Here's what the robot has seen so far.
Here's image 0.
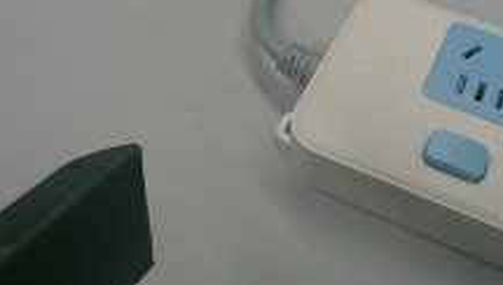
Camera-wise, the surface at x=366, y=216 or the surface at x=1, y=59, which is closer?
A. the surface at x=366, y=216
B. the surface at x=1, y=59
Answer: A
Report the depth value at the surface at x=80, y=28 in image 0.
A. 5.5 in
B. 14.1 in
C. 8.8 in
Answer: C
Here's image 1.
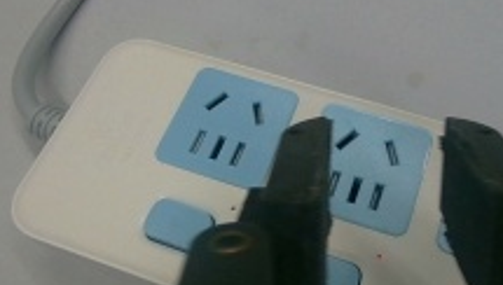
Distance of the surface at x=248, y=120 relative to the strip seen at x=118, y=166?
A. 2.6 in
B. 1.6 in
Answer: B
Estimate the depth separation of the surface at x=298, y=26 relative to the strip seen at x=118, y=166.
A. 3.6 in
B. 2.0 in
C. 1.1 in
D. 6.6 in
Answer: B
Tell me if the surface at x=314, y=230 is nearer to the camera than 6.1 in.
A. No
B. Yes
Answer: B
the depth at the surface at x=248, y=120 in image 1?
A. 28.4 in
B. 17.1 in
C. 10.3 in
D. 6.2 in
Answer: D
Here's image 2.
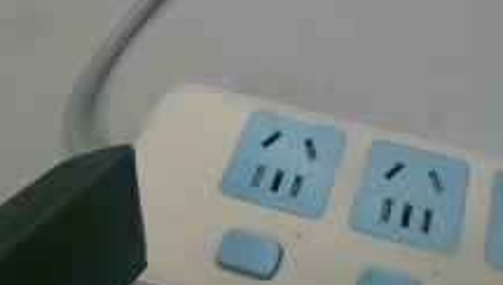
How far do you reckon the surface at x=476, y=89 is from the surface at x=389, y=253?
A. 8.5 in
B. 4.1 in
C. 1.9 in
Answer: B
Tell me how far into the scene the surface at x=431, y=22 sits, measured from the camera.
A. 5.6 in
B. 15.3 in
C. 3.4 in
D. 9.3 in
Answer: D
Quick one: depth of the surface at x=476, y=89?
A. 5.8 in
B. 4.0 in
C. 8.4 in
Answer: C
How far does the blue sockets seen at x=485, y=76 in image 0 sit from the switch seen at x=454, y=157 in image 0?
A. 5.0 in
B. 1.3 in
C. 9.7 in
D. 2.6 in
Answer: B
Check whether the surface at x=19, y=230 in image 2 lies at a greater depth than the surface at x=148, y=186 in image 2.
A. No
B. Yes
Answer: A
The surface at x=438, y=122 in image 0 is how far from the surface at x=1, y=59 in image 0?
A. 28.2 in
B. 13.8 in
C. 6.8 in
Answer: C
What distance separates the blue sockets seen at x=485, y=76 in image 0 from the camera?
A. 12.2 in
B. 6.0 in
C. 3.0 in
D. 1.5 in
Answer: B
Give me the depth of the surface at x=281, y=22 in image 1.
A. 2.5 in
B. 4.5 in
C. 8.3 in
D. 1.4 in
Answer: C
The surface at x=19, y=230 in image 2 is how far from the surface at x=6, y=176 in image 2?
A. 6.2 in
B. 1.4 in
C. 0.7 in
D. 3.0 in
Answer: A
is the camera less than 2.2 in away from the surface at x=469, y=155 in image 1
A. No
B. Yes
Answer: A
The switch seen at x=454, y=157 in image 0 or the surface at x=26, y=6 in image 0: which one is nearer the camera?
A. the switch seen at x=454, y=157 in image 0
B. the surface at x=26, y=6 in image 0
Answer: A
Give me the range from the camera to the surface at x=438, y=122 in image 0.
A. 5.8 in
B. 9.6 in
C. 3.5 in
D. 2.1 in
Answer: A
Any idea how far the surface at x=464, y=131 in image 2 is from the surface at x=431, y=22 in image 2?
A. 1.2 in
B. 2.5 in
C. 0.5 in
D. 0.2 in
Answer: B
